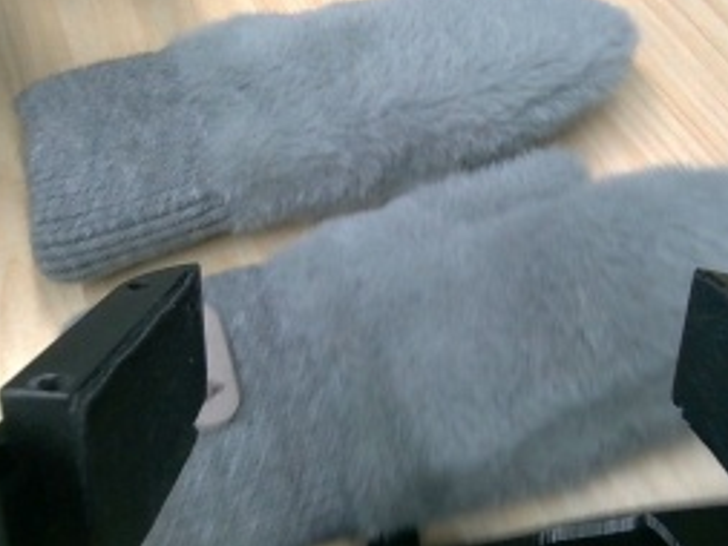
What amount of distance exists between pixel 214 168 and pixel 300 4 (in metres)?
0.120

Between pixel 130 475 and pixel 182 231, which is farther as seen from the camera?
pixel 182 231

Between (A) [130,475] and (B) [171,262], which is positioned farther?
(B) [171,262]

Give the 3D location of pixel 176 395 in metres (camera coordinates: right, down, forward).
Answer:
(-0.025, 0.017, 0.086)

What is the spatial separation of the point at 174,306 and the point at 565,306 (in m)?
0.116

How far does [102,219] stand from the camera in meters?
0.191

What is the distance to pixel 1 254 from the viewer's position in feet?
0.726

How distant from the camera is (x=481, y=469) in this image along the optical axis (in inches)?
6.13

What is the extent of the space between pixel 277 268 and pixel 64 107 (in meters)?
0.099

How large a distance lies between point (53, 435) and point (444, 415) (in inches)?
4.22

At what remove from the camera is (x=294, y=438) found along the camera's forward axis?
15.6 centimetres

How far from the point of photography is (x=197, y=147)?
0.203 metres

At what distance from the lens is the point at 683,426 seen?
171 millimetres

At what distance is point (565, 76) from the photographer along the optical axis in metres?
0.209

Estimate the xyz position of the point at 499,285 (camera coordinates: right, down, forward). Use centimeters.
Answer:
(3.7, 0.3, 17.1)

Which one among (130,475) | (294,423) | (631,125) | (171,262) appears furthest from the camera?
(631,125)

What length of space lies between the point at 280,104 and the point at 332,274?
66mm

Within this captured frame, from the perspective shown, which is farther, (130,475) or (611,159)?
(611,159)

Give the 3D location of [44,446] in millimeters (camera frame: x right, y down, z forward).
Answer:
(-32, 18, 65)

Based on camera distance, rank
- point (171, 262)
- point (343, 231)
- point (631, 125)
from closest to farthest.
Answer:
point (343, 231) → point (171, 262) → point (631, 125)

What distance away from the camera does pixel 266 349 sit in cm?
16.7

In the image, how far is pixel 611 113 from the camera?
0.783 ft

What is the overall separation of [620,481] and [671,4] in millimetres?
211
